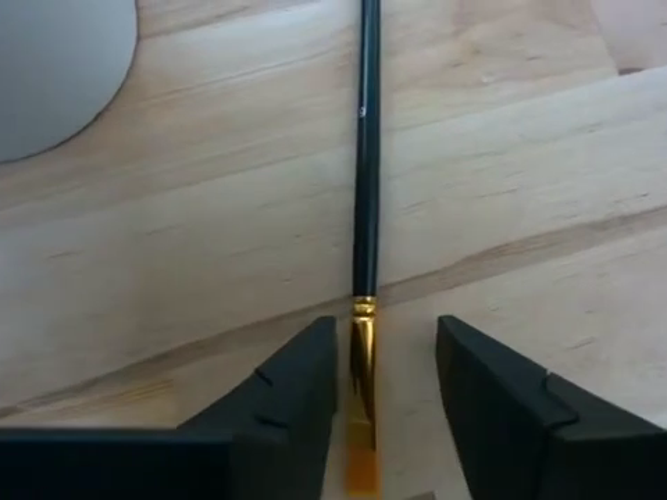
Left or right of the gripper: the pale disc at (11, 70)?
(a) right (b) left
Answer: (b) left
Need the left-right offset of the gold ferrule at (361, 340) wrt the fingertips. A rough figure will do.
Answer: left: 6 mm
How far should the end effector advance along its axis to be level with the thin dark brush at (366, 165)?
(a) 27 mm (b) 45 mm
Answer: (a) 27 mm
Depth of the gold ferrule at (361, 340) from the viewer?
(a) 185 mm (b) 114 mm
Answer: (b) 114 mm
Horizontal and vertical move so the jaws point at the thin dark brush at (366, 165)?
(a) left: 5 mm, down: 36 mm (b) left: 5 mm, up: 36 mm
Answer: (b) left: 5 mm, up: 36 mm
Robot, how far forward along the gripper's axis is the pale disc at (11, 70) from your fingertips?
(a) 67 mm (b) 114 mm (c) 39 mm (d) 23 mm
Answer: (c) 39 mm
